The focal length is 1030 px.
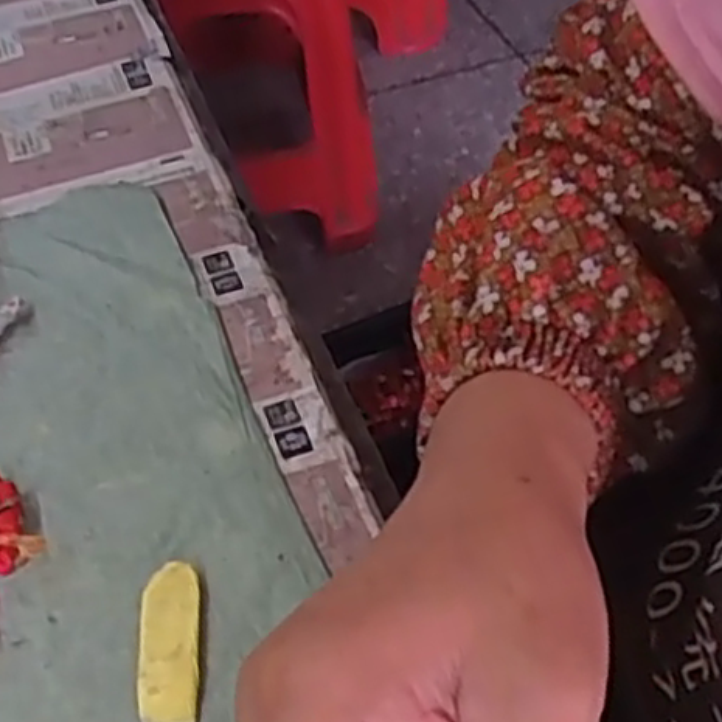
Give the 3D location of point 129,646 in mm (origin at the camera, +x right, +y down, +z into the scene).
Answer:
(-80, 99, 347)

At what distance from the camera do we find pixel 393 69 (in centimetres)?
183.3

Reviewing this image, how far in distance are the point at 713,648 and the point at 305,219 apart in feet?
4.115

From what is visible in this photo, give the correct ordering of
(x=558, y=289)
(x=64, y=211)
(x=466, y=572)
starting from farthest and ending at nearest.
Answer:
1. (x=64, y=211)
2. (x=558, y=289)
3. (x=466, y=572)

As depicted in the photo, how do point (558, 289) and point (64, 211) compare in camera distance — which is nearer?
point (558, 289)

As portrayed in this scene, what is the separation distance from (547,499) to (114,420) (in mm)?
222

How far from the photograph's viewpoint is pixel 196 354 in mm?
433

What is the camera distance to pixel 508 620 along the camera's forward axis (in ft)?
0.723

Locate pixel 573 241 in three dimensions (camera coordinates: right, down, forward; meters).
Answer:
(0.061, -0.034, 0.309)

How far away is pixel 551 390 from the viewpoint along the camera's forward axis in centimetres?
28.5

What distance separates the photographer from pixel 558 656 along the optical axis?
21.8 cm

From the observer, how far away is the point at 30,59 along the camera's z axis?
583 millimetres

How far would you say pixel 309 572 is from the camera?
363 mm

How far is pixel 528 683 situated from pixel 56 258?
33.8cm

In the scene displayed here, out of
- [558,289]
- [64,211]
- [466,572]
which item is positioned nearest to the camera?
[466,572]

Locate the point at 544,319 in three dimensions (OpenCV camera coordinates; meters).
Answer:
(0.051, -0.011, 0.301)

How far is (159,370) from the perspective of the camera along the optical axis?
431 mm

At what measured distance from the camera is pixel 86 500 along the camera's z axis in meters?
0.386

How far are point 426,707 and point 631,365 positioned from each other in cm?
13.1

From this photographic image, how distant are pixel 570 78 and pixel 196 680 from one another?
25.1 centimetres

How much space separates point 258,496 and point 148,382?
0.077m

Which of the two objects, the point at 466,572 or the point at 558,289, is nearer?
the point at 466,572
